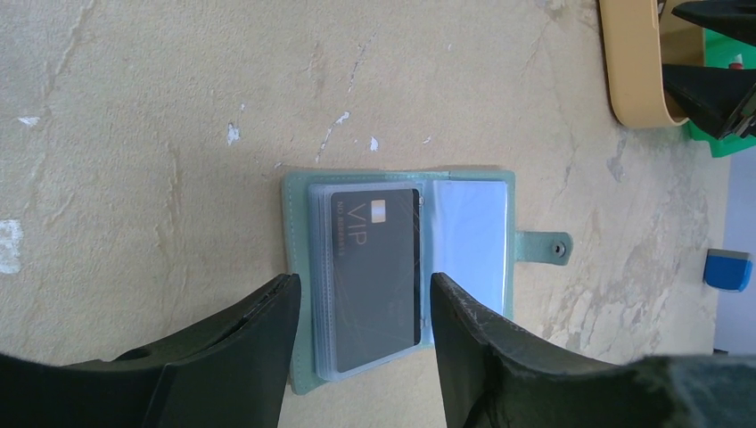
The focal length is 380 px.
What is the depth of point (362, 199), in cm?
18.3
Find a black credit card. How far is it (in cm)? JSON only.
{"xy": [373, 214], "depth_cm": 18.7}
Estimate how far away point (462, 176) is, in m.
0.23
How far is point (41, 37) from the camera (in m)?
0.12
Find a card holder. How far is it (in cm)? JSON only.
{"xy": [429, 225], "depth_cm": 21.2}
